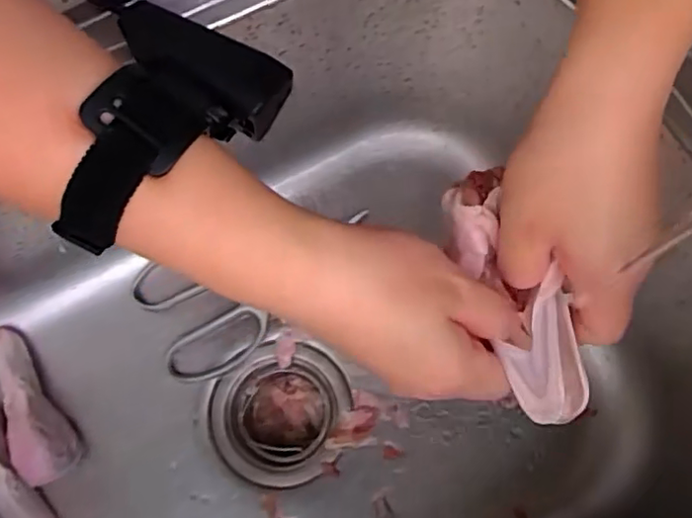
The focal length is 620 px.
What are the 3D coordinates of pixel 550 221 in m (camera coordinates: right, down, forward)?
(0.082, -0.015, 0.249)

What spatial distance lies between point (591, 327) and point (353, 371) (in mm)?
242

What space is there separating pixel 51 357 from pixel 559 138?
41.6 cm

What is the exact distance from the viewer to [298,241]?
0.230 meters

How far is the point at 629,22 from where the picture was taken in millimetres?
221

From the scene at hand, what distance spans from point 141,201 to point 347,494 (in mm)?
324

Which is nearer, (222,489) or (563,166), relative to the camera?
(563,166)

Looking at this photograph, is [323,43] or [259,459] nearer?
[323,43]

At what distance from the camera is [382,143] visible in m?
0.521

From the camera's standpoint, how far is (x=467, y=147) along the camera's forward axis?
517mm

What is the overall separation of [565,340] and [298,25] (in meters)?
0.244

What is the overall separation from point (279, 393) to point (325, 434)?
0.065 m

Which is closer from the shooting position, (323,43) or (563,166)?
(563,166)

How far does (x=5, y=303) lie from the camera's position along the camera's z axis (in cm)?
48.1

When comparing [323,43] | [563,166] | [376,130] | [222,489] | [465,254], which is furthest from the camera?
[376,130]

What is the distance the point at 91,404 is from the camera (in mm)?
478

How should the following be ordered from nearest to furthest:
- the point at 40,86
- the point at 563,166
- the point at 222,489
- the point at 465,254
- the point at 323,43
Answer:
the point at 40,86 < the point at 563,166 < the point at 465,254 < the point at 323,43 < the point at 222,489

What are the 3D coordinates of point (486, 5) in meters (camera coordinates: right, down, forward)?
(0.088, -0.159, 0.387)

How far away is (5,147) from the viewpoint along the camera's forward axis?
8.09 inches

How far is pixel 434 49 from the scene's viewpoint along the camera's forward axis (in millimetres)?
440

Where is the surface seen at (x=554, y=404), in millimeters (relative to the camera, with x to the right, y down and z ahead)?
(91, 64, 269)

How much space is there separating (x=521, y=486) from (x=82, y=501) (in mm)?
323

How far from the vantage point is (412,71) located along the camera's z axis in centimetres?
46.7
